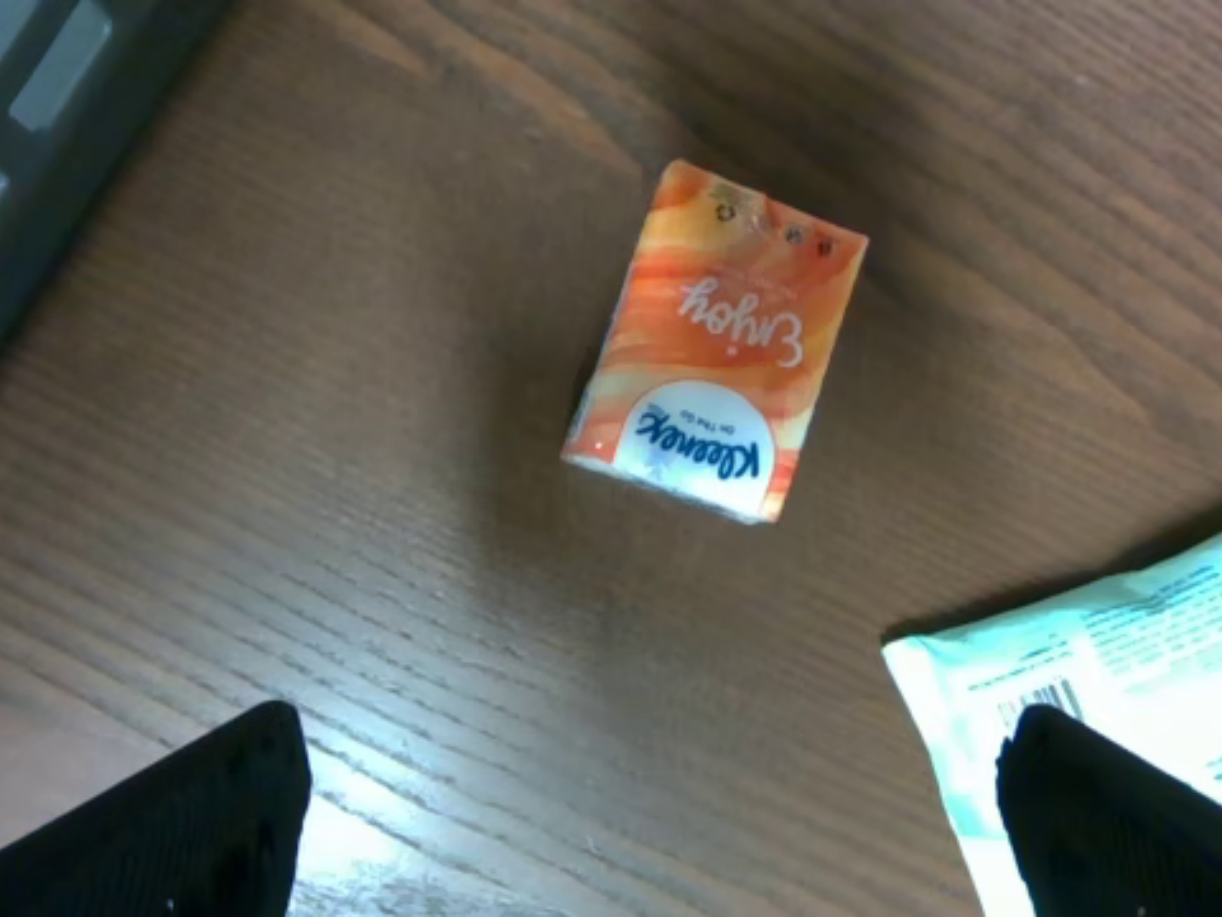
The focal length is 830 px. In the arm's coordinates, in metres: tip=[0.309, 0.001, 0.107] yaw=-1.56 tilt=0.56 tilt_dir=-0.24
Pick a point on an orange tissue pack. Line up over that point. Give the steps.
Orange tissue pack: at (706, 383)
Going straight down, the gripper lands at: (570, 629)
Offset right in the image ≈ 0.028 m
Offset up in the image ≈ 0.059 m
Image right, in the arm's axes = (cos(yaw), sin(yaw)) = (cos(-1.56), sin(-1.56)) = (0.011, -1.000)
Image up, in the arm's axes = (-sin(yaw), cos(yaw)) = (1.000, 0.011)
Move = offset right · image right + offset up · image up = 0.028 · (0.011, -1.000) + 0.059 · (1.000, 0.011) = (0.059, -0.027) m
Target = tip + move = (0.309, 0.001) + (0.059, -0.027) = (0.368, -0.026) m
Length of the move = √(0.059² + (-0.027)²) = 0.065 m
Lined up already (within 0.02 m)? 0.065 ≥ 0.02, so no
